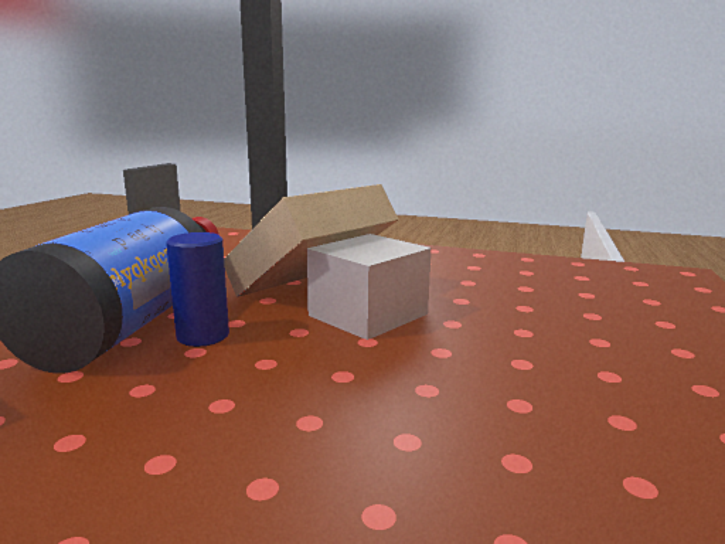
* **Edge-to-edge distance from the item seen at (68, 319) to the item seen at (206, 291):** 0.6 cm
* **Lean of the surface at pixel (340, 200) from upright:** 36°
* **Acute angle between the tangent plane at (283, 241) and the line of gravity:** 0°
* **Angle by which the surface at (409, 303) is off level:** 90°
